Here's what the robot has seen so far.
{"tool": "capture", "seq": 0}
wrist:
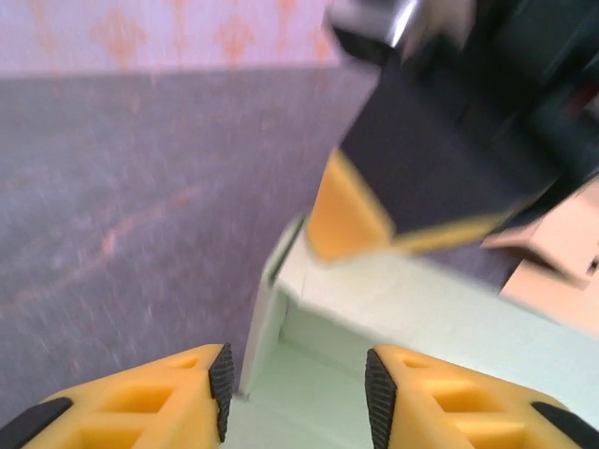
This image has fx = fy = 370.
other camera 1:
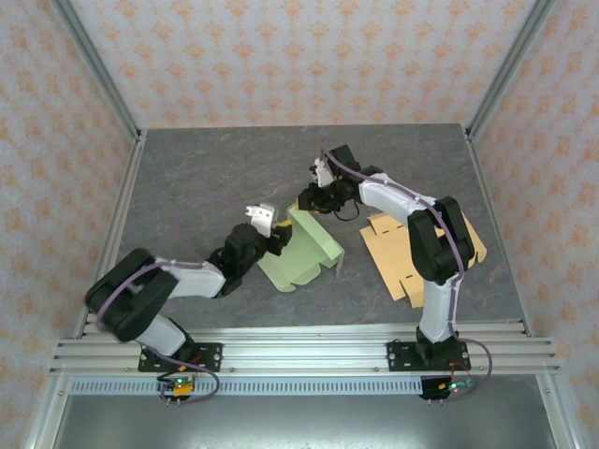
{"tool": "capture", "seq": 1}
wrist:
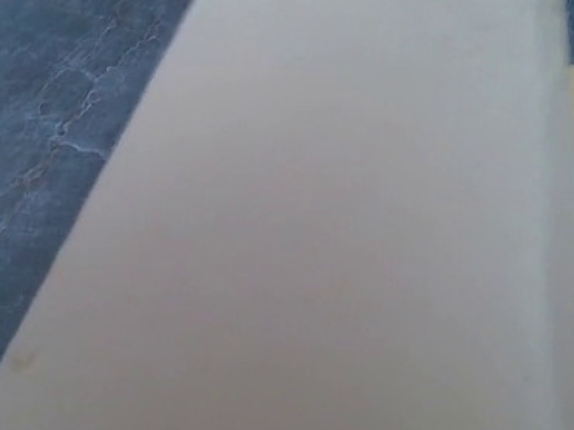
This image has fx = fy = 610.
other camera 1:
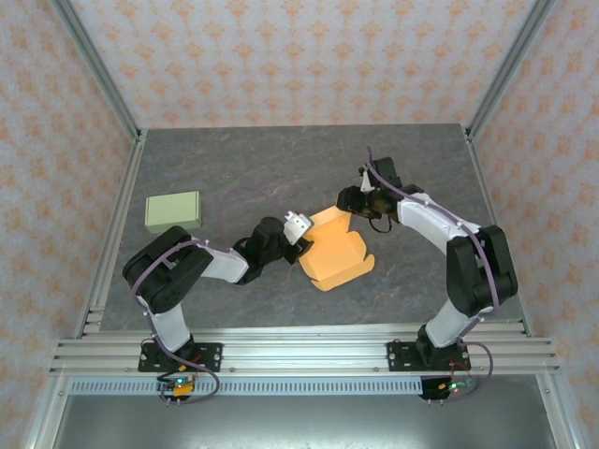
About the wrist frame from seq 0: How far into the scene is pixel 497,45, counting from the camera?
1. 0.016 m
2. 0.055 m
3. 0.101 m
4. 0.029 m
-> 3
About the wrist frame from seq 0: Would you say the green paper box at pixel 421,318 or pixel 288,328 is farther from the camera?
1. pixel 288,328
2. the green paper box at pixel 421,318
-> 1
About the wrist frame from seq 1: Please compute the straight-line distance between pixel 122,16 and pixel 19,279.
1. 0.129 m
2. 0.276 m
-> 1
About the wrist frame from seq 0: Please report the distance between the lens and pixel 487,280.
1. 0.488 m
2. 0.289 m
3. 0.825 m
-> 2
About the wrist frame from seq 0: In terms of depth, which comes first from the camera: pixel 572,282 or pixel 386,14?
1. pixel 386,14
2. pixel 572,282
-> 1
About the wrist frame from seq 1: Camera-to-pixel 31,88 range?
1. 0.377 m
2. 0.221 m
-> 2
